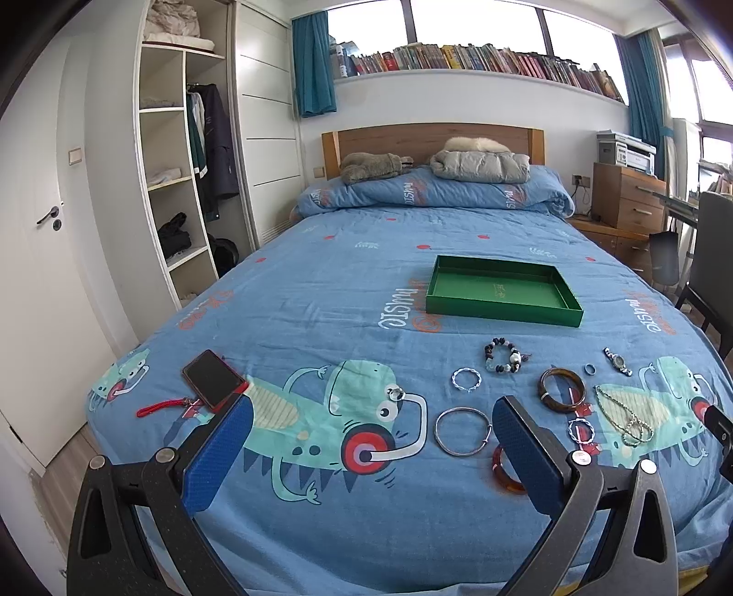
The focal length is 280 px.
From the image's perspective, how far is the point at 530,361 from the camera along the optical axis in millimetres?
364

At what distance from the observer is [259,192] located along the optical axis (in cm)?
148.5

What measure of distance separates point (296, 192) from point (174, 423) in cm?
190.7

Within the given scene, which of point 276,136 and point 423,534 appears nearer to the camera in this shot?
point 423,534

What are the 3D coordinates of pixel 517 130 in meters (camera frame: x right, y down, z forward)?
(0.966, -1.214, 1.418)

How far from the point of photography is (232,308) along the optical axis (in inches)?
24.46

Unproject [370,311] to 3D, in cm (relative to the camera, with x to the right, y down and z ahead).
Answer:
(-0.5, -0.2, 52.8)

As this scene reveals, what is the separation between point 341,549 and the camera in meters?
0.20

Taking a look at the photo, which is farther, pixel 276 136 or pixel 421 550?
pixel 276 136

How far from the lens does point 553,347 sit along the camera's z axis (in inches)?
14.94

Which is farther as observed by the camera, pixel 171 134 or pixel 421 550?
pixel 171 134

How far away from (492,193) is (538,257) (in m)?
0.73

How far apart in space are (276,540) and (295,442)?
127 millimetres

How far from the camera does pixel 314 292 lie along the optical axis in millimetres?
628

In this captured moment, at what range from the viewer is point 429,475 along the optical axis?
257mm

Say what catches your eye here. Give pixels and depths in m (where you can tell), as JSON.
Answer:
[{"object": "red phone", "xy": [215, 379], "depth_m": 0.407}, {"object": "beaded bracelet", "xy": [504, 356]}, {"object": "amber bangle", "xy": [503, 475]}, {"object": "silver bangle", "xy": [463, 431]}, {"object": "empty green tray", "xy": [504, 309], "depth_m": 0.451}, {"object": "watch", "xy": [618, 361]}]

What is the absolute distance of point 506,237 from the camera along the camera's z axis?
2.956ft

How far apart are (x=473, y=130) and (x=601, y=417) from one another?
1.87m
